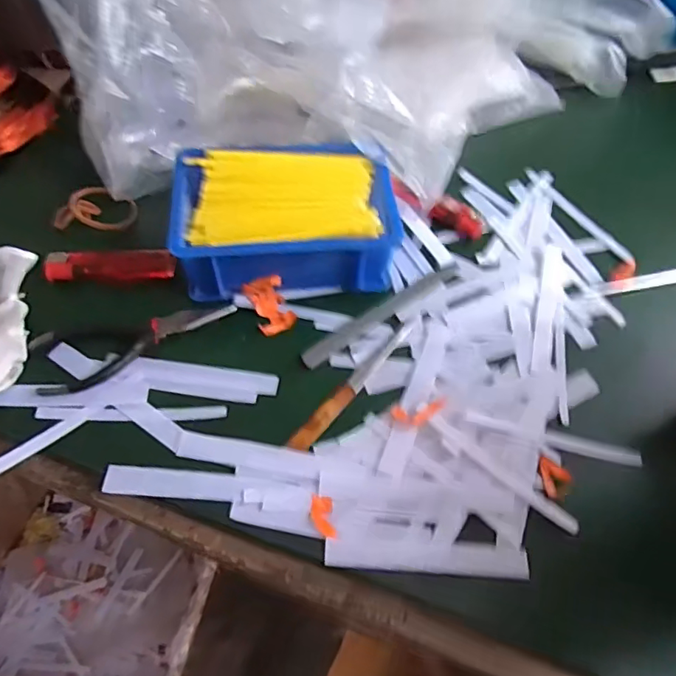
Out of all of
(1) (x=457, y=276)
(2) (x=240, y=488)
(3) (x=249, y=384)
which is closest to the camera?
(2) (x=240, y=488)

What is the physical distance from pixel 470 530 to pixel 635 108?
17.18 inches

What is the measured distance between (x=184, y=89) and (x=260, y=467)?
11.17 inches

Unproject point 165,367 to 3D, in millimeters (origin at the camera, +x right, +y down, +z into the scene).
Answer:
(-111, 19, 353)

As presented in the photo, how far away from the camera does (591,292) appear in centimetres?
39.4

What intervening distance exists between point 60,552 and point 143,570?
0.138 m

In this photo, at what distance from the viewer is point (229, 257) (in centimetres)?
34.9

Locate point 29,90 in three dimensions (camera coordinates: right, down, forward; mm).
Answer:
(-273, -219, 486)

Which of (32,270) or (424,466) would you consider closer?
(424,466)

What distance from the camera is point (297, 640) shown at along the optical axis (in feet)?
3.079

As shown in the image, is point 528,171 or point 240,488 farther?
point 528,171

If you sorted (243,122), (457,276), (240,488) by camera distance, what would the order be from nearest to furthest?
(240,488), (457,276), (243,122)

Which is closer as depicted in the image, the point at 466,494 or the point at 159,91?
the point at 466,494

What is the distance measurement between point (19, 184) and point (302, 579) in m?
0.386

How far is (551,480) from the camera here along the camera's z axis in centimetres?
32.1

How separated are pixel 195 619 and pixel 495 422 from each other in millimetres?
604

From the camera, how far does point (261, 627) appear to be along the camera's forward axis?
89.6 centimetres

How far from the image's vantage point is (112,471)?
310mm

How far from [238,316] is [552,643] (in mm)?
273

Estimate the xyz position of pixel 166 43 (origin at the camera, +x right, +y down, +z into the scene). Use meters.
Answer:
(-0.120, -0.206, 0.385)

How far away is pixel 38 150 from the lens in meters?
0.472

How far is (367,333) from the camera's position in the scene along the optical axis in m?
0.370

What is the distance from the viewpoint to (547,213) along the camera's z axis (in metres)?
0.434
